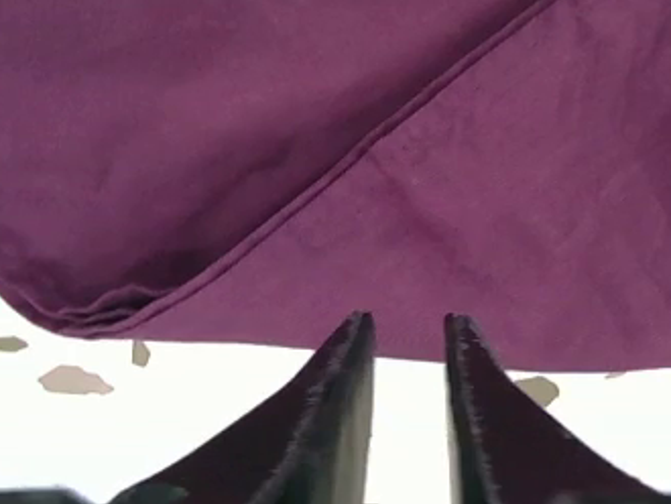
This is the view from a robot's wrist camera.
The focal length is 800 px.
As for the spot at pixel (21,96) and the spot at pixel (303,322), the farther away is the spot at pixel (303,322).
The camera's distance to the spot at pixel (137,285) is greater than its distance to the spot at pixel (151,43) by 0.035 m.
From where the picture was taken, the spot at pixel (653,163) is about 0.203 m away.
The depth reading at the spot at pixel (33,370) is 0.251 m.
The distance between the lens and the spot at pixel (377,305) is 0.245 m.
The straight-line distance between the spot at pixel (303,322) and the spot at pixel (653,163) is 0.112 m.
